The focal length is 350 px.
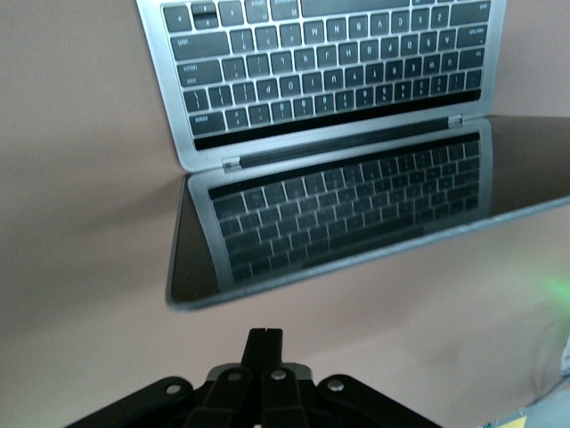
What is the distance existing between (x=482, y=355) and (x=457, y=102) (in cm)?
40.8

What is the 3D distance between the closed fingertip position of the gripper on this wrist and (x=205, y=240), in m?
0.060

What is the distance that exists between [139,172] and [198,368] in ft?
0.767

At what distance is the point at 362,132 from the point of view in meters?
0.316

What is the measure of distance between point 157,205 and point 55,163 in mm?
81

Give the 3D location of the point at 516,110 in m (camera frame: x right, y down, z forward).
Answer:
(0.239, -0.113, 0.358)

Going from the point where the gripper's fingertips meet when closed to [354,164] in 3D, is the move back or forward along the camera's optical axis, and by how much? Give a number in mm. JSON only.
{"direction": "forward", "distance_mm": 96}

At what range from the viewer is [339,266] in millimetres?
138

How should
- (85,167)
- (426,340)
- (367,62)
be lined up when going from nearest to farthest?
1. (85,167)
2. (367,62)
3. (426,340)

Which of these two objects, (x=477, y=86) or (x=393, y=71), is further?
(x=477, y=86)

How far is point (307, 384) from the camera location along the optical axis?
0.120 meters

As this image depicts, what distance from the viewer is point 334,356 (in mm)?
441

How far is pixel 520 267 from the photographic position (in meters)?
0.465

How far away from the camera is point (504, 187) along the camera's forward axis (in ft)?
0.595

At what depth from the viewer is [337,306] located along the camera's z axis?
405mm

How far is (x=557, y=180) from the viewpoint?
0.585ft

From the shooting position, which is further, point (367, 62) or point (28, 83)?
point (367, 62)

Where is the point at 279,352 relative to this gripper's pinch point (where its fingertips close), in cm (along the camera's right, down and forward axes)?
(0.7, -0.9, -2.8)

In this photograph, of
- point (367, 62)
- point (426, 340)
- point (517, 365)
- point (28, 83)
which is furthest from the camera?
point (517, 365)

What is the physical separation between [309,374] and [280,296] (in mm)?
246

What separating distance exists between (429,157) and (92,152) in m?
0.257

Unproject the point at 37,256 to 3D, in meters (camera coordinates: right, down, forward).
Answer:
(-0.211, 0.032, 0.289)

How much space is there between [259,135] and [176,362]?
0.862ft

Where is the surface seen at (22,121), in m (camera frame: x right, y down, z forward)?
(-0.191, -0.069, 0.247)

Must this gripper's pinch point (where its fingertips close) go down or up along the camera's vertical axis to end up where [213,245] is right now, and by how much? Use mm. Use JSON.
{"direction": "up", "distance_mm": 49}

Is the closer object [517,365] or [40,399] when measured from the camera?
[40,399]

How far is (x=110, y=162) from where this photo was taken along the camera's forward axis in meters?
0.274
